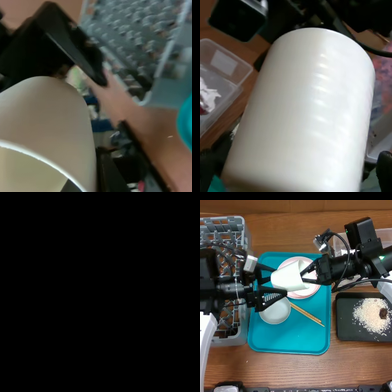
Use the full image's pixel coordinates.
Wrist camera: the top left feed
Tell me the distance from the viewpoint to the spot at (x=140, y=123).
Around 0.549 metres.

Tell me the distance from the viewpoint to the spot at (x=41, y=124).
Around 0.073 metres.

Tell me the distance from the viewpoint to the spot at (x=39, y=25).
Around 0.157 metres.

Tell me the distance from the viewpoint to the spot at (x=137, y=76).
Around 0.491 metres.

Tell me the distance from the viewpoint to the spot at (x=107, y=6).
Around 0.641 metres.

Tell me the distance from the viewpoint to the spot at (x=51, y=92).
Around 0.106 metres.

